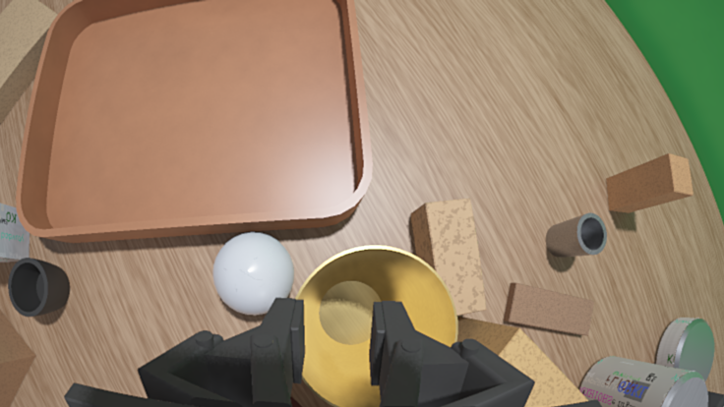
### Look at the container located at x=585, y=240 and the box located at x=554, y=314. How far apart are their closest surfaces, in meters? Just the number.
0.031

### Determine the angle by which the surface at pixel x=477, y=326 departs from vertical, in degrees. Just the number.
0

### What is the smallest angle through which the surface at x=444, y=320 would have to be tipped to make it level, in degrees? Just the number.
87

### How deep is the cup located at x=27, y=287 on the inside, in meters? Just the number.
0.032

